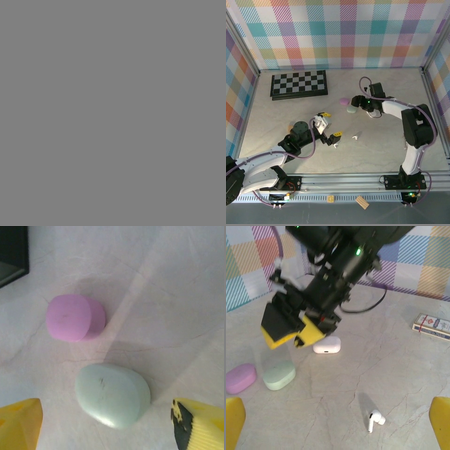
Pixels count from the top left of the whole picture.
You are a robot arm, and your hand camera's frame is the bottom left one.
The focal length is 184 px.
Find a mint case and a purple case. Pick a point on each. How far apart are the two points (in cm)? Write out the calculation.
Mint case: at (112, 395), depth ≈ 12.7 cm
Purple case: at (75, 317), depth ≈ 15.1 cm
Difference in the image plane ≈ 6.4 cm
Depth difference = 15.1 - 12.7 = 2.4 cm
Distance = sqrt(difference in the image plane^2 + depth difference^2) = sqrt(6.4^2 + 2.4^2) = 6.8 cm
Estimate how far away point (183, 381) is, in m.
0.124
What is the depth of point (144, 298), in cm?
14.2
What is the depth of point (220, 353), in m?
0.111
